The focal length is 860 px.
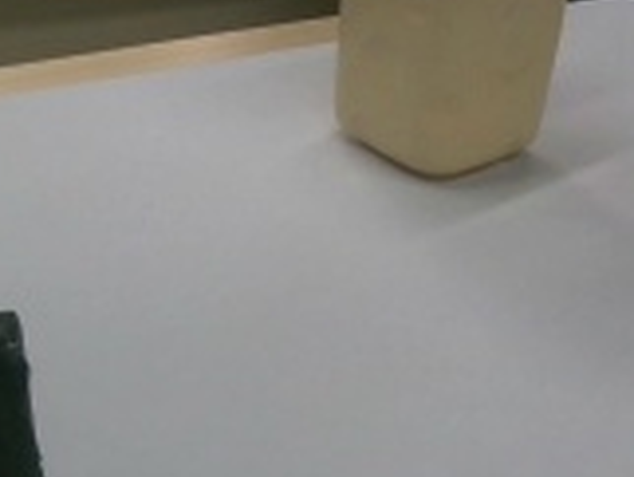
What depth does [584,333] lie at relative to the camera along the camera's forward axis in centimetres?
29.5

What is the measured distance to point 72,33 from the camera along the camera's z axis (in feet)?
5.299

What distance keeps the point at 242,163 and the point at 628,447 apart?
0.214m

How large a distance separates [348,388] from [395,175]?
151 mm

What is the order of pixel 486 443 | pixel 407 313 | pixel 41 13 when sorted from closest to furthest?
pixel 486 443, pixel 407 313, pixel 41 13

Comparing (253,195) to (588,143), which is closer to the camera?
(253,195)

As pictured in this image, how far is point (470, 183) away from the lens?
0.391 metres

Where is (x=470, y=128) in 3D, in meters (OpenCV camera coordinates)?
(0.067, -0.048, 0.374)

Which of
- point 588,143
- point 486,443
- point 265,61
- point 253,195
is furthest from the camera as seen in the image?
point 265,61

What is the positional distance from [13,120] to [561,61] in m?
0.339

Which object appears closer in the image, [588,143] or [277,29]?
[588,143]

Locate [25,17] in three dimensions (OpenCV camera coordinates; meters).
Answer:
(-0.514, -0.389, 1.549)

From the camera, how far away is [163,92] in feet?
1.502

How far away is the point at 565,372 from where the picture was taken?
275 mm

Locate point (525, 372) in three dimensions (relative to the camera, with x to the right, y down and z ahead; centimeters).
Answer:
(6.8, 4.4, 27.4)

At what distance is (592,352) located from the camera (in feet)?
0.934

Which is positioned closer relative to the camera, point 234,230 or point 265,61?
point 234,230

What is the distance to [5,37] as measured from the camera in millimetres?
1538

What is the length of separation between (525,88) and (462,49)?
0.050 meters

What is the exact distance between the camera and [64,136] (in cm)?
40.5

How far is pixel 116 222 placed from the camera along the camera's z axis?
34.0 centimetres

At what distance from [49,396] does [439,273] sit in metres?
0.148

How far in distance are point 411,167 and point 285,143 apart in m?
0.065
